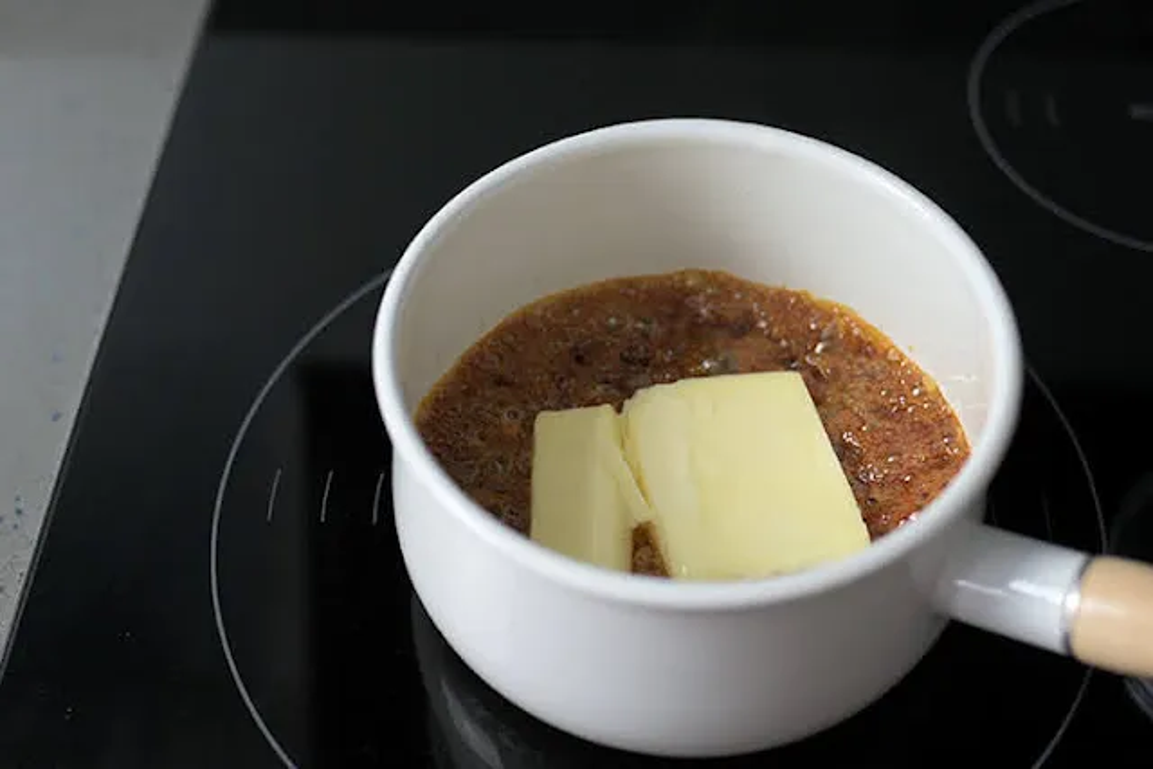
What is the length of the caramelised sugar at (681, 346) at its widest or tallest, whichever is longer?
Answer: Maybe 132 millimeters.
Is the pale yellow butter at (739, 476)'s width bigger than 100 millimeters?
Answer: No
